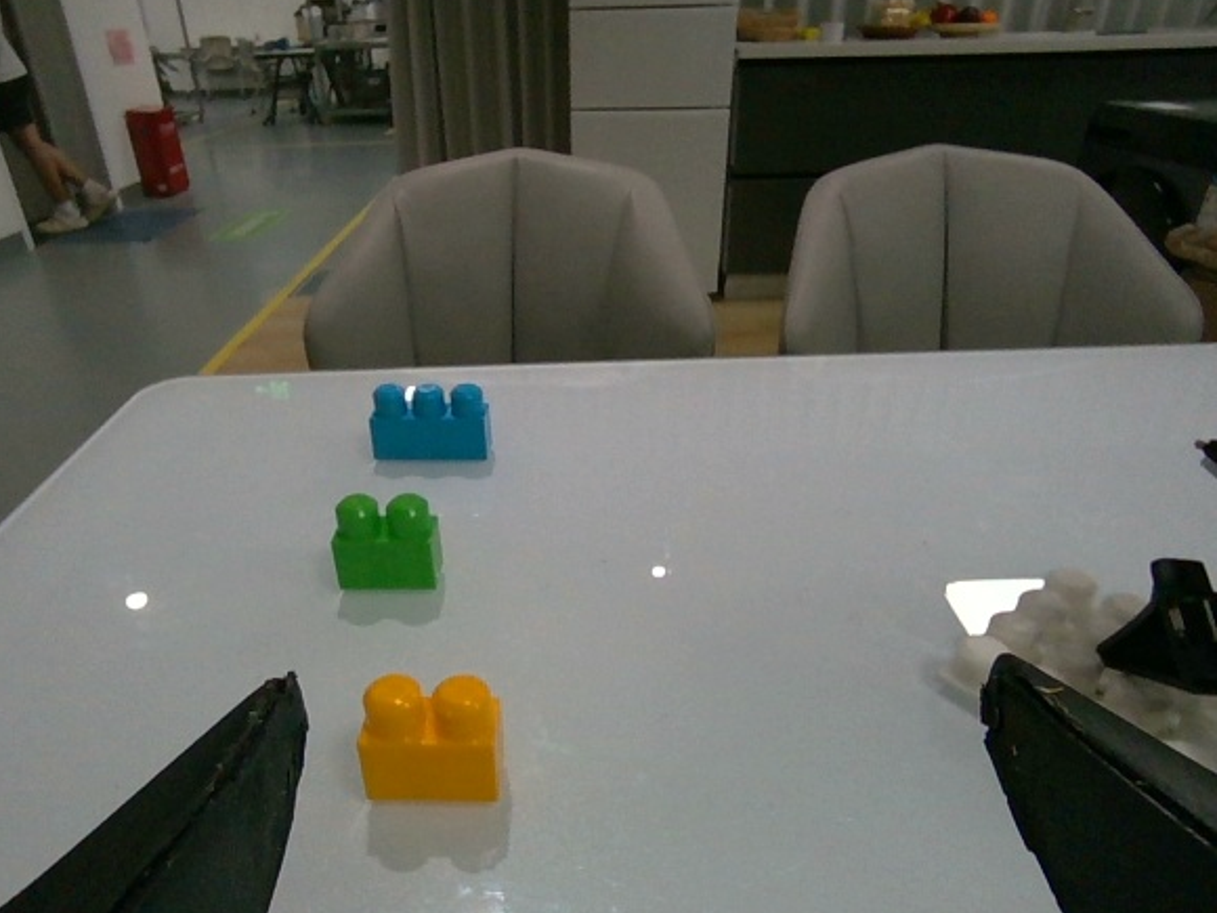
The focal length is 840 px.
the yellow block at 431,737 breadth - 7 cm.
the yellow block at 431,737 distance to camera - 39 cm.
